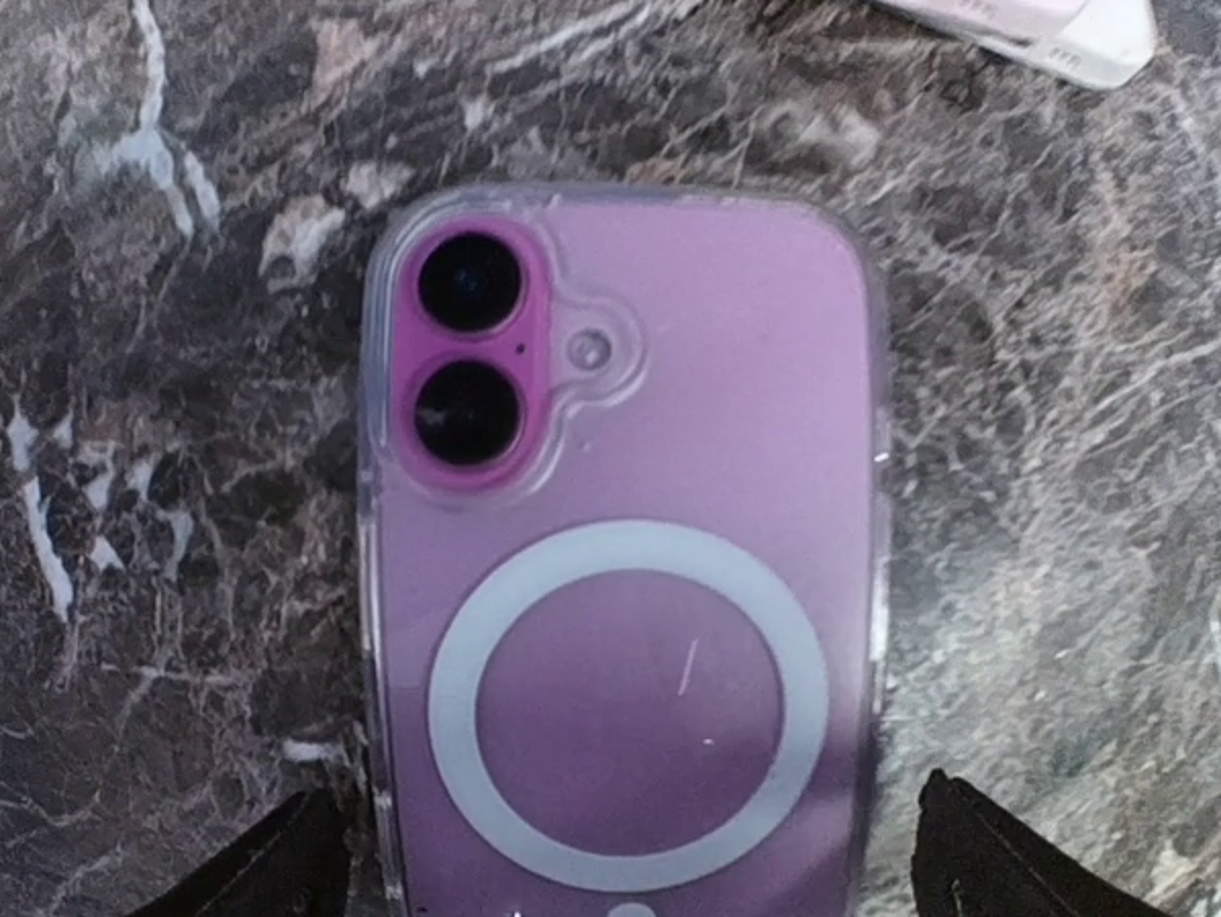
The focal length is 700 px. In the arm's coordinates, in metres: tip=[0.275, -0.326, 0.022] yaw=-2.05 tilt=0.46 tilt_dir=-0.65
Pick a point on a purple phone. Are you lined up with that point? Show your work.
Purple phone: at (625, 405)
Where the gripper would land: (633, 835)
Error right in the picture ≈ 0.001 m
Error up in the picture ≈ 0.061 m
Picture right, in the arm's axes = (cos(yaw), sin(yaw)) = (cos(-2.05), sin(-2.05)) = (-0.461, -0.887)
Picture up, in the arm's axes = (-sin(yaw), cos(yaw)) = (0.887, -0.461)
Move = error right × picture right + error up × picture up = 0.001 × (-0.461, -0.887) + 0.061 × (0.887, -0.461) = (0.054, -0.029) m
New position = tip + move = (0.275, -0.326) + (0.054, -0.029) = (0.329, -0.355) m
Length of the move = √(0.054² + (-0.029)²) = 0.061 m
Lined up (within 0.02 m)? 0.061 ≥ 0.02, so no
